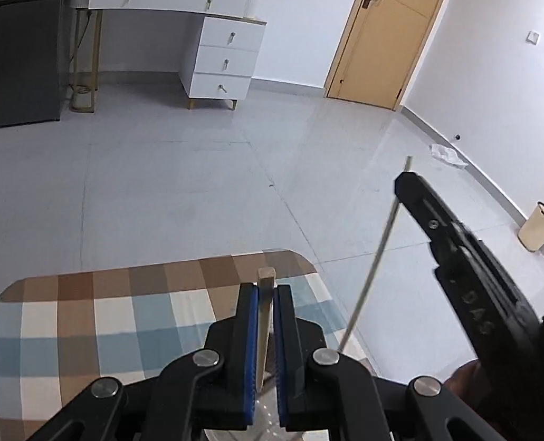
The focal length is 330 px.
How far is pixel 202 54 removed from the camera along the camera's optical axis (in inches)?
58.93

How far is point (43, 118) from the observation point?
4.244 ft

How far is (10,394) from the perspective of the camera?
290mm

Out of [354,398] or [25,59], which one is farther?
[25,59]

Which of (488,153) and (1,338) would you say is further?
(488,153)

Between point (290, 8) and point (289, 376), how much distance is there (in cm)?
236.8

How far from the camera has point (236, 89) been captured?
5.694 ft

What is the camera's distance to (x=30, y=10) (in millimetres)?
884

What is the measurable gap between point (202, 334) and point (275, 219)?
831 millimetres

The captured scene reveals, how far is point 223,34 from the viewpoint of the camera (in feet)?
4.77

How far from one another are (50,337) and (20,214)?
79.6 centimetres

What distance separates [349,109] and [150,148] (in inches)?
69.34

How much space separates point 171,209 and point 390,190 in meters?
1.18

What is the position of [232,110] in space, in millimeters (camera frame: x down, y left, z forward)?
(-664, 237, 1885)

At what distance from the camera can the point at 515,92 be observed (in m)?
1.85

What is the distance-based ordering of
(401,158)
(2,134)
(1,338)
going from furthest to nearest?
(401,158)
(2,134)
(1,338)

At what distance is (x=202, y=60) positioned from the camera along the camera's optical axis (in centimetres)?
152.6

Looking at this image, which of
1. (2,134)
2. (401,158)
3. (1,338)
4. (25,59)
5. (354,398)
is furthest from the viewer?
(401,158)

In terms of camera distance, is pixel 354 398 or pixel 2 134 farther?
pixel 2 134

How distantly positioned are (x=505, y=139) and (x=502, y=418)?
8.901 ft

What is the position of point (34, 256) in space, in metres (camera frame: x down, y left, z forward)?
(0.116, 0.742, 0.816)

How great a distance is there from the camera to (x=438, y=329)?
3.505ft

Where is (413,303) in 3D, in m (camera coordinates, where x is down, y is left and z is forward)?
(0.316, -0.540, 1.133)
